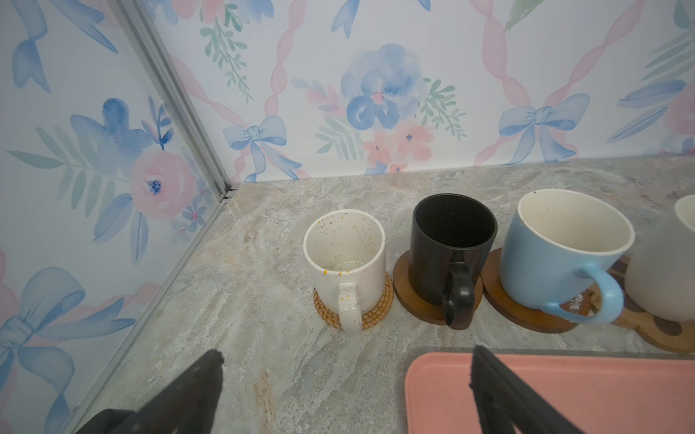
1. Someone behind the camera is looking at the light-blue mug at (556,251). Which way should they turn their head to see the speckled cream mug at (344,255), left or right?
left
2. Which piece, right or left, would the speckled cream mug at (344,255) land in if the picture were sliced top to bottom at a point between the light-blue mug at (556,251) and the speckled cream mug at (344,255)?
left
